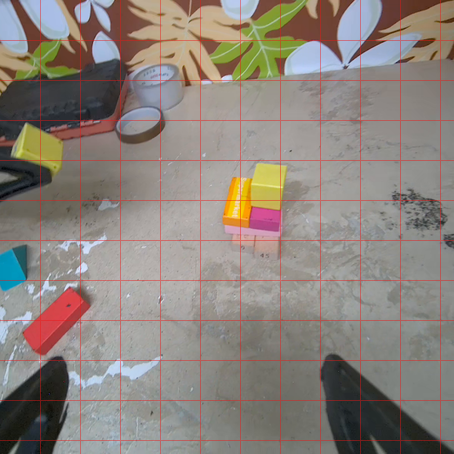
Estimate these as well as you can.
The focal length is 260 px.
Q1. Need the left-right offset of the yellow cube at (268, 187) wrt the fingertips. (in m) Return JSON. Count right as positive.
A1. {"right_m": 0.073}

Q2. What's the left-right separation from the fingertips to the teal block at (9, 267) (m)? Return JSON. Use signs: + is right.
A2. {"right_m": -0.219}

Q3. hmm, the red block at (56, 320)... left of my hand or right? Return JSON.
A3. {"estimate": "left"}

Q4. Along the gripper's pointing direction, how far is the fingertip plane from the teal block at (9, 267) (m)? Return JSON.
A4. {"estimate_m": 0.195}

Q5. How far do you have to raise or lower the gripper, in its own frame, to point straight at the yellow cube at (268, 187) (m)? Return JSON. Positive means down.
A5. {"down_m": -0.011}

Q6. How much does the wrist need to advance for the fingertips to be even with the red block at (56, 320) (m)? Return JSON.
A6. {"estimate_m": 0.131}

